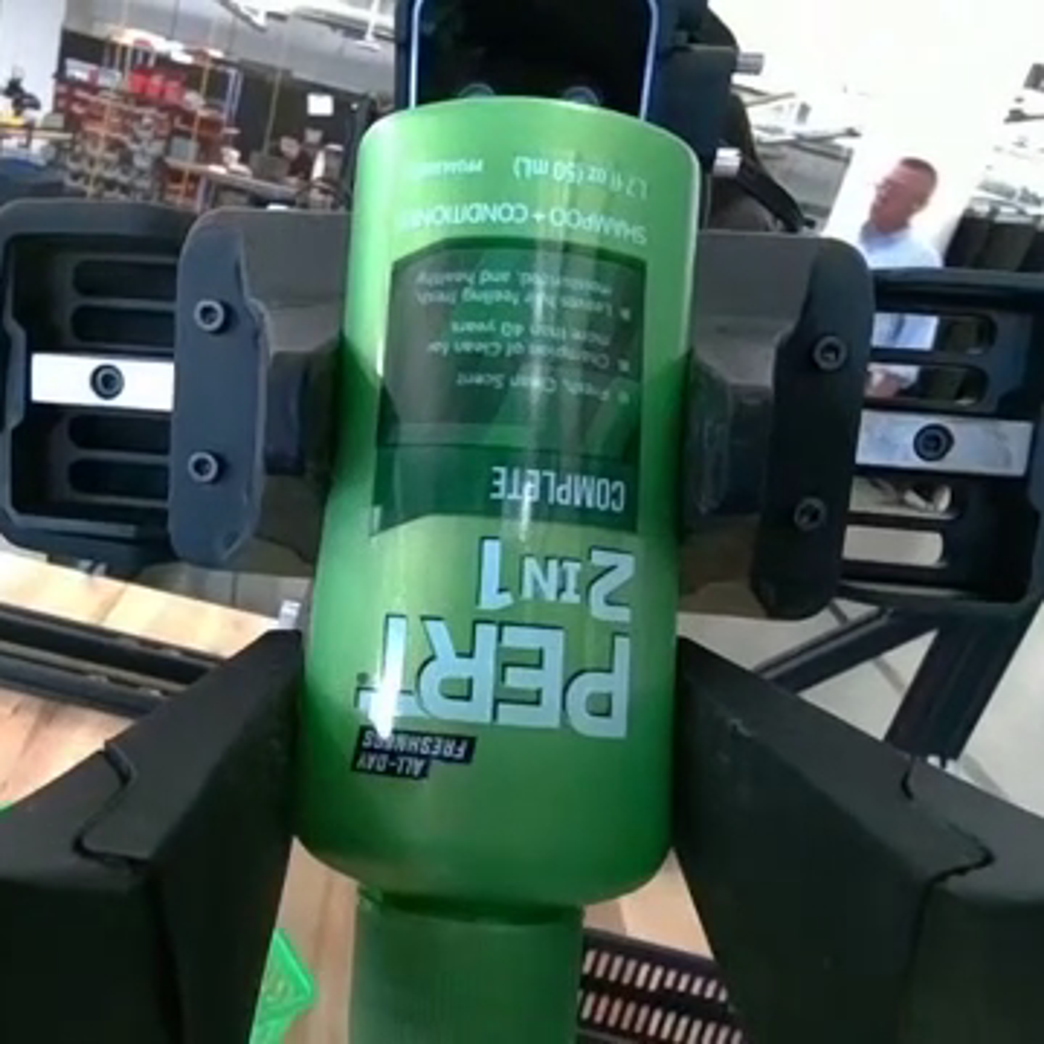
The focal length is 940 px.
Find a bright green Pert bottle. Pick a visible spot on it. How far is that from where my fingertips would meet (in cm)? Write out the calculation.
Where the fingertips would meet: at (475, 695), depth ≈ 11.0 cm
Bright green Pert bottle: at (488, 656), depth ≈ 9.1 cm
Forward = object depth - fingertip depth = 9.1 - 11.0 = -1.9 cm
Right of the fingertips ≈ 0.0 cm
Down from the fingertips ≈ -0.7 cm
Straight-line distance = √(forward² + right² + down²) = √((-1.9)² + 0.0² + (-0.7)²) = 2.0 cm
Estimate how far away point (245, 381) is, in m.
0.118
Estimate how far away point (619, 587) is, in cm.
9.4
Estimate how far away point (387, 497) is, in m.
0.097
